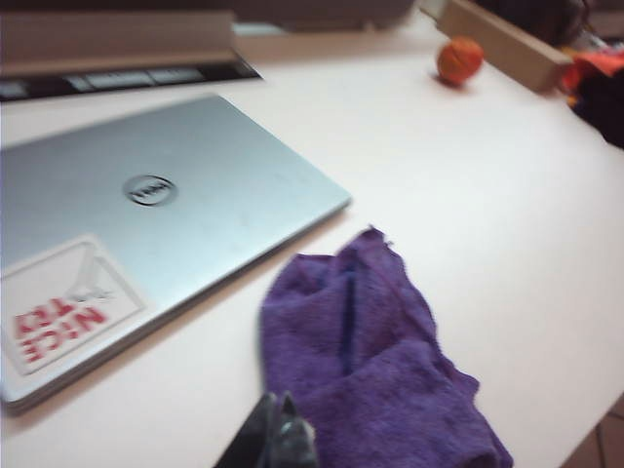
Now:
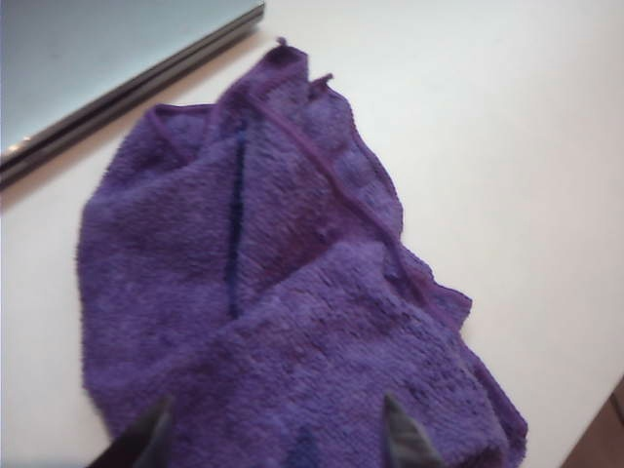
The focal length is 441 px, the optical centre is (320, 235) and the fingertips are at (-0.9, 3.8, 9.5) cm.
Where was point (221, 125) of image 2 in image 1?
[335, 268]
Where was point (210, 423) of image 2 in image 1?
[343, 425]
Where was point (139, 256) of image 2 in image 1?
[295, 337]
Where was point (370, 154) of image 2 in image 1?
[417, 291]
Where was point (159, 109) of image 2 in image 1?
[298, 256]
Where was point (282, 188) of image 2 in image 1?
[377, 305]
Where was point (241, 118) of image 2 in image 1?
[344, 264]
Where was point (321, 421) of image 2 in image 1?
[399, 432]
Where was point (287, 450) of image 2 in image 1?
[382, 443]
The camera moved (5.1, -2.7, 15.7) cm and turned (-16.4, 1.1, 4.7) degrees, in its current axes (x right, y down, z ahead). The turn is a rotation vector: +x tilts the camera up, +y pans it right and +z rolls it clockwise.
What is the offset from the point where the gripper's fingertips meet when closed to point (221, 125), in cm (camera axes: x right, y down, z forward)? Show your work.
In image 1: (335, 268)
Lens distortion: small
Without the rotation = (335, 268) rotated by (16.4, -1.1, -4.7) degrees = (324, 139)
Disparity in x = 324 - 221 = 103 px
Pixels from centre = 324 - 320 = 4 px
Depth = (focal length * move right - pixels from centre * move ahead) / disparity = (441 * 5.1 - 4 * 15.7) / 103 = (2249.1 - 62.8) / 103 = 2186.3 / 103 = 21.2 cm
Right of the camera = (x - centre x) * depth / focal length = (221 - 320) * 21.2 / 441 = -4.8 cm
Down from the camera = (y - centre y) * depth / focal length = (125 - 235) * 21.2 / 441 = -5.3 cm
From the fingertips = (right, down, depth) - fingertips = (-4.8, -5.3, 21.2) - (-0.9, 3.8, 9.5) = (-3.9, -9.1, 11.7) cm
Between the fingers? no
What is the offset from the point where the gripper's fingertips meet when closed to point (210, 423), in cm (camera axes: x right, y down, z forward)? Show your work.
In image 1: (343, 425)
Lens distortion: small
Without the rotation = (343, 425) rotated by (16.4, -1.1, -4.7) degrees = (342, 287)
Disparity in y = 287 - 423 = -136 px
Pixels from centre = 287 - 235 = 52 px
Depth = (focal length * move down - pixels from centre * move ahead) / disparity = (441 * (-2.7) - 52 * 15.7) / (-136) = (-1190.7 - 816.4) / (-136) = -2007.1 / (-136) = 14.8 cm
Right of the camera = (x - centre x) * depth / focal length = (210 - 320) * 14.8 / 441 = -3.7 cm
Down from the camera = (y - centre y) * depth / focal length = (423 - 235) * 14.8 / 441 = 6.3 cm
From the fingertips = (right, down, depth) - fingertips = (-3.7, 6.3, 14.8) - (-0.9, 3.8, 9.5) = (-2.8, 2.5, 5.3) cm
Between the fingers? no
